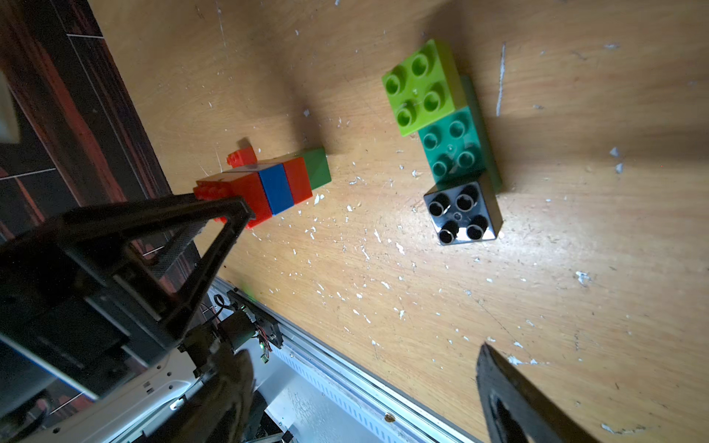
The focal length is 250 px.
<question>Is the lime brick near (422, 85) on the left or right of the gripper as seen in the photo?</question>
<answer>Right</answer>
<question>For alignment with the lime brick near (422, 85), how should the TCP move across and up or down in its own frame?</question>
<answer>Right 2.9 cm / up 8.8 cm</answer>
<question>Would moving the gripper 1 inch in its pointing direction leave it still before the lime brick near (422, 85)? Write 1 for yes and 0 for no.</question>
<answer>1</answer>
